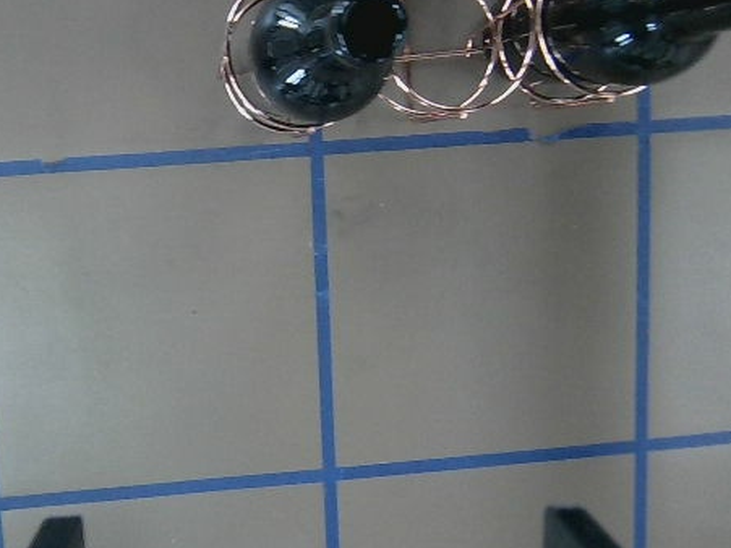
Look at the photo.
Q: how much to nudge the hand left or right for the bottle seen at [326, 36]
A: 1.6 cm right.
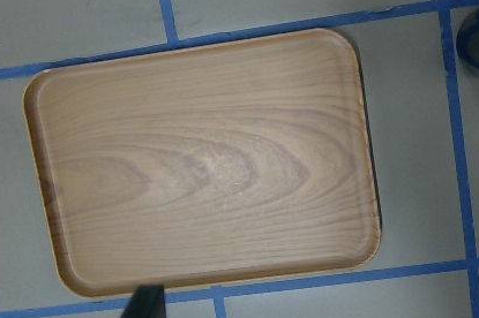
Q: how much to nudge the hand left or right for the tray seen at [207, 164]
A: 8.4 cm left.
